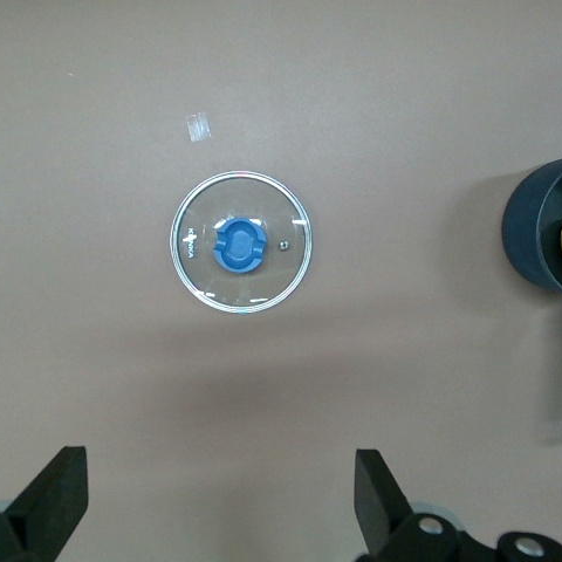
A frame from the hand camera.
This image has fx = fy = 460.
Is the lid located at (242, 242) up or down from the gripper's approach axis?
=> up
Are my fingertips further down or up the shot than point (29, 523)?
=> up
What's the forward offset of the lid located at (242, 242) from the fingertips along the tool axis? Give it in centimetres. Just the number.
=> 35.3
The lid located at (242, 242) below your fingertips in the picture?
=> no
